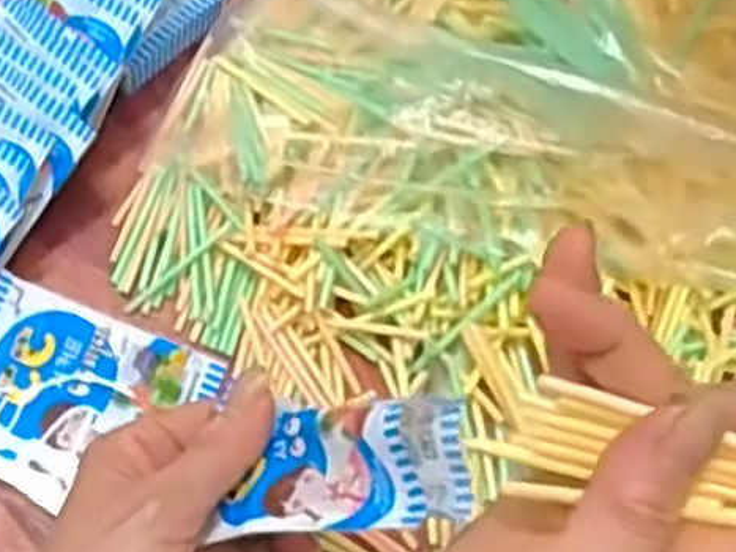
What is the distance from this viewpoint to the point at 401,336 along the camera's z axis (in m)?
0.474

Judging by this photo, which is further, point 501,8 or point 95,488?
point 501,8

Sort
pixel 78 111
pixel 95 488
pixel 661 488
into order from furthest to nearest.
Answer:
pixel 78 111
pixel 95 488
pixel 661 488

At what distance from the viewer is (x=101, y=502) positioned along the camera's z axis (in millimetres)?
337

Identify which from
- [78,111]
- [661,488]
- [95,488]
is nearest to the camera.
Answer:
[661,488]

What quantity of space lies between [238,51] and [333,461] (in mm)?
245

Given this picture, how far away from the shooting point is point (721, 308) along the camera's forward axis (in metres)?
0.499

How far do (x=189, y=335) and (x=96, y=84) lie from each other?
0.121m

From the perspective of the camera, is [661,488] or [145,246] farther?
[145,246]

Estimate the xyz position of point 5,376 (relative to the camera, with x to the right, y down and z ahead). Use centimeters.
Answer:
(-15.3, 4.2, 43.4)

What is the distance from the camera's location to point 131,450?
350 millimetres

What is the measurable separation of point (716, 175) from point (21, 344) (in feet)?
1.027

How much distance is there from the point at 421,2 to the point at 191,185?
0.437 ft

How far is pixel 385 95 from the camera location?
49.8 centimetres

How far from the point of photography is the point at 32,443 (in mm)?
430

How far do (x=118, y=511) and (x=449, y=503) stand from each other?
0.102m

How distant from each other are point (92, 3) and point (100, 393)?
0.181 metres

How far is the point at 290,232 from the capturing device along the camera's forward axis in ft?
1.569

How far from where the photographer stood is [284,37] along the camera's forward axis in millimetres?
514

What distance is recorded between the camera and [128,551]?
1.060 feet

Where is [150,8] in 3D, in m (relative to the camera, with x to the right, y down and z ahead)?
(-0.100, -0.124, 0.488)

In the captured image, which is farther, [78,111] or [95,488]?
[78,111]

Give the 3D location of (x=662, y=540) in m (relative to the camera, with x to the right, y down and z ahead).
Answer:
(0.068, 0.063, 0.268)
